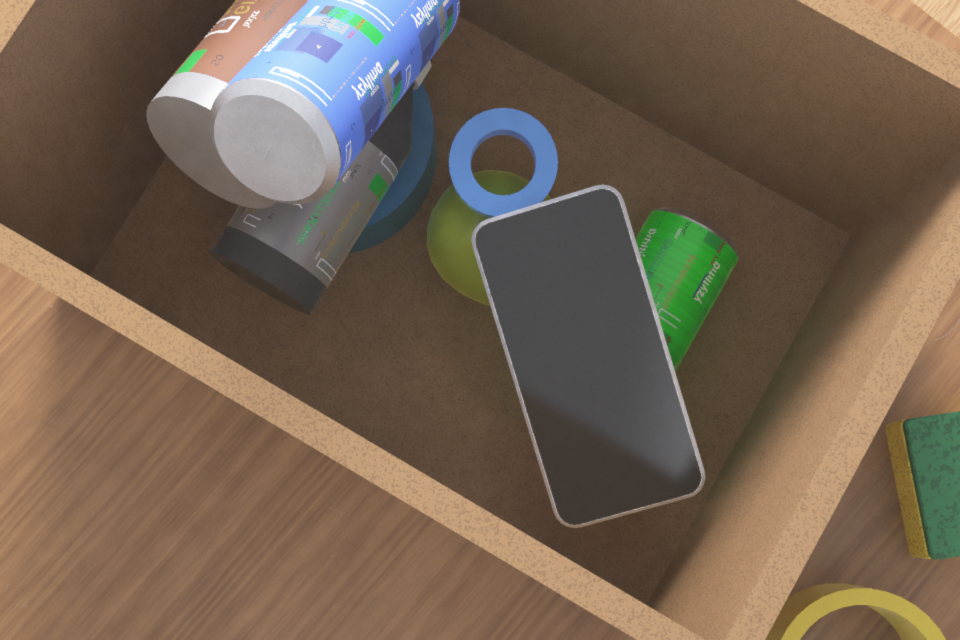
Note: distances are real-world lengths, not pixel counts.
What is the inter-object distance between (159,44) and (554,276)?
0.228 m

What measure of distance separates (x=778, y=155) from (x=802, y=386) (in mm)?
133

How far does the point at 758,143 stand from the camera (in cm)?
66.5

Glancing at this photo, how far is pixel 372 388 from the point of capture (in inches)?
27.64

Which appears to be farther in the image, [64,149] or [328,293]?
[328,293]

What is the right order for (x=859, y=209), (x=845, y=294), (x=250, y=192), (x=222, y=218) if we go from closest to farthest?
1. (x=250, y=192)
2. (x=845, y=294)
3. (x=859, y=209)
4. (x=222, y=218)

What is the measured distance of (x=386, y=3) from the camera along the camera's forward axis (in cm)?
50.5

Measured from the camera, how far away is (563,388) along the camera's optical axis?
618 millimetres

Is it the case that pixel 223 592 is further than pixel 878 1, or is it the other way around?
pixel 878 1

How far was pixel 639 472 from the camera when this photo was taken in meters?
0.617

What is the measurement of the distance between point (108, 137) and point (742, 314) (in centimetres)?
34.9

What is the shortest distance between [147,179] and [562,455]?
0.284m

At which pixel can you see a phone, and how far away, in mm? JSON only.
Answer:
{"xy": [588, 356], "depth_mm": 615}

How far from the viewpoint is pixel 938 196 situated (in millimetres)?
544

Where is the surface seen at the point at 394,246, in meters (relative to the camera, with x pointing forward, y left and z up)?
(0.714, 0.048, 0.041)

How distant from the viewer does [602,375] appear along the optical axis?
615mm

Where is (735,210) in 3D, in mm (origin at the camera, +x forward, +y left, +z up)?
(716, -143, 61)

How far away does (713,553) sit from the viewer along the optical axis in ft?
1.916
